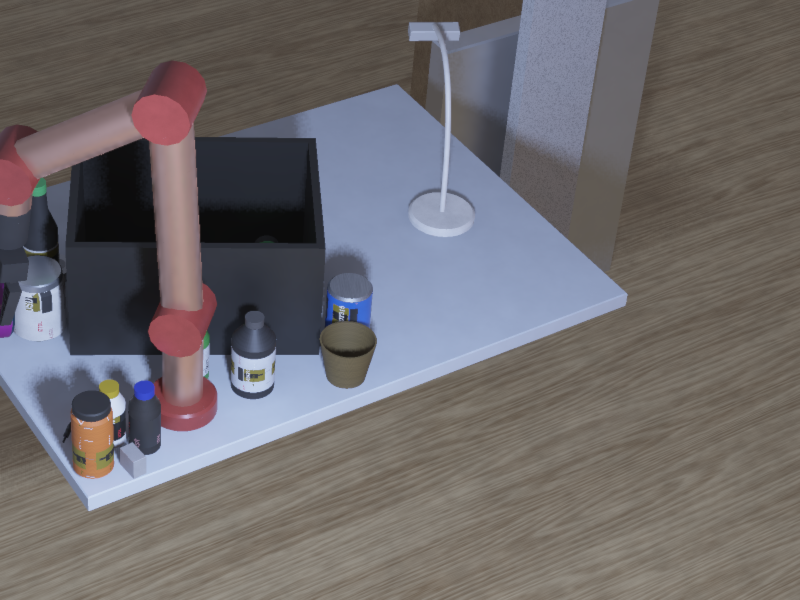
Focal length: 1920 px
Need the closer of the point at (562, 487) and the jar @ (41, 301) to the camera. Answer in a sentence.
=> From the camera's viewpoint, the closer of the point at (562, 487) and the jar @ (41, 301) is the jar @ (41, 301).
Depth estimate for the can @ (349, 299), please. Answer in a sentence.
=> The depth of the can @ (349, 299) is 10.1ft.
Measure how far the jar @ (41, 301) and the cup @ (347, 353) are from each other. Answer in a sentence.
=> The 3D distance between the jar @ (41, 301) and the cup @ (347, 353) comes to 1.6ft.
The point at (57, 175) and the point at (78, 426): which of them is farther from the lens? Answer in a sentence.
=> Of the point at (57, 175) and the point at (78, 426), the one sitting further away is the point at (57, 175).
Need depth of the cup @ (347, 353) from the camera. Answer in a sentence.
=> Seen from the camera, the cup @ (347, 353) lies at a depth of 10.2ft.
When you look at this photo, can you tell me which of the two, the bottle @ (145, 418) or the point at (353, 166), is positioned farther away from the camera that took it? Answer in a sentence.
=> As for the bottle @ (145, 418) and the point at (353, 166), the farther away is the point at (353, 166).
